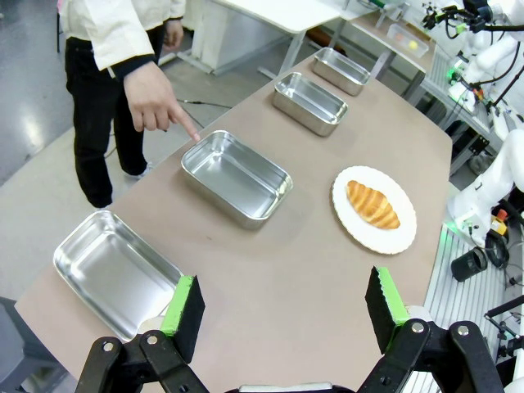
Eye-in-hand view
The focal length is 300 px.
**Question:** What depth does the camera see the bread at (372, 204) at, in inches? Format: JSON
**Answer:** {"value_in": 23.4}

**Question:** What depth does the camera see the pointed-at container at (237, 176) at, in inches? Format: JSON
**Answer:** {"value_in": 22.7}

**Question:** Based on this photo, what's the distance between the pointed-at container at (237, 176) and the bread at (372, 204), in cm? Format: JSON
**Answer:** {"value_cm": 28.7}

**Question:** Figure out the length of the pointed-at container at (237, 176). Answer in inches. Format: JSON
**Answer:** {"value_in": 7.4}

